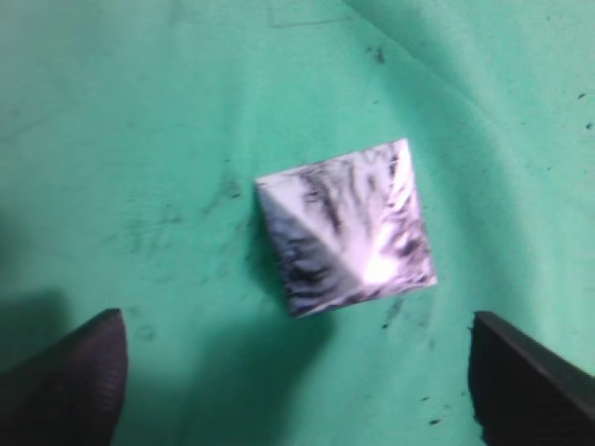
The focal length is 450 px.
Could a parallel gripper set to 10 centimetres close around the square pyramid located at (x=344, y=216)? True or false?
true
